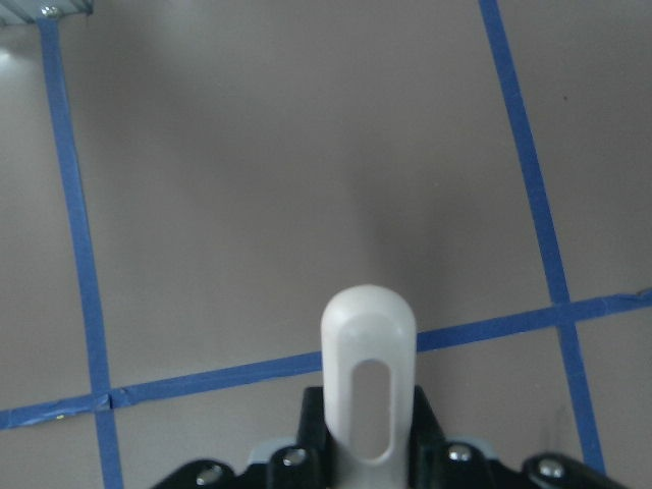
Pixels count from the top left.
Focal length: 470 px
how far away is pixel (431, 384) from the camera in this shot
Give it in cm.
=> 24.5 cm
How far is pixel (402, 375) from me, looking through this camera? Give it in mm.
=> 133 mm
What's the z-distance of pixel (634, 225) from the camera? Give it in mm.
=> 250 mm
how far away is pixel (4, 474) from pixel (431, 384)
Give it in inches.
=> 8.9 in
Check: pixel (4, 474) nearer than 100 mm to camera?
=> no
